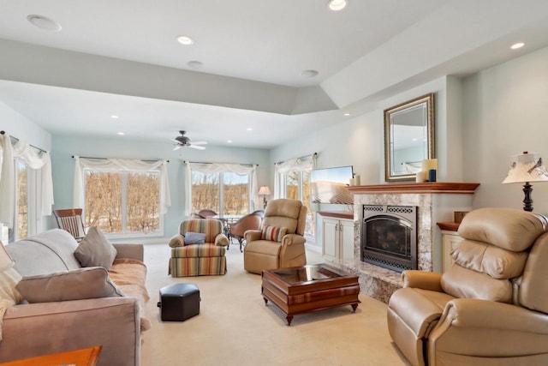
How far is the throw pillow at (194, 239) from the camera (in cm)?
447.7
